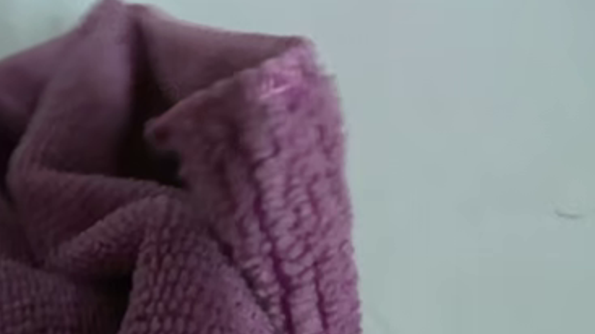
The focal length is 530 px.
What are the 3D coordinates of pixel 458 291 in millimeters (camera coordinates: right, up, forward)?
(91, -70, 297)

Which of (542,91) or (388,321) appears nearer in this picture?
(542,91)

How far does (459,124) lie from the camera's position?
0.260m

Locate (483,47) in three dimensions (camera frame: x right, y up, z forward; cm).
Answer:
(8.6, 5.5, 24.7)

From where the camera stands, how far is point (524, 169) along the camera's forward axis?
271 mm

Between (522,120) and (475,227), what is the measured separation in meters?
0.062

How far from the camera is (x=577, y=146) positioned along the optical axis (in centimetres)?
26.8

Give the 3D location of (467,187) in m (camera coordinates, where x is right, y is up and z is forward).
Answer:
(0.088, -0.011, 0.275)

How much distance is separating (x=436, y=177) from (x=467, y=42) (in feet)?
0.224

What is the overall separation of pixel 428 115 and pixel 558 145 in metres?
0.070

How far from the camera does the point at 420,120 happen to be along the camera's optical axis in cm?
25.9

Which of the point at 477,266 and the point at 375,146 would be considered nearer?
the point at 375,146

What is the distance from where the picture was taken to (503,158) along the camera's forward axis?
0.269 meters

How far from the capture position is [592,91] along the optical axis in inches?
10.12

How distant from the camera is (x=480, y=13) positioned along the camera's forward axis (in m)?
0.241

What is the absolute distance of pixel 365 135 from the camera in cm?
25.8

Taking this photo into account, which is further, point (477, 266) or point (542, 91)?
point (477, 266)

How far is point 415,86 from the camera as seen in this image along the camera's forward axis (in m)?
0.252

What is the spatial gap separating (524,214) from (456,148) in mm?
56

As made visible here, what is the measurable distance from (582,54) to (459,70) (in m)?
0.059

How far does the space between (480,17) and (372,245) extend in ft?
0.412
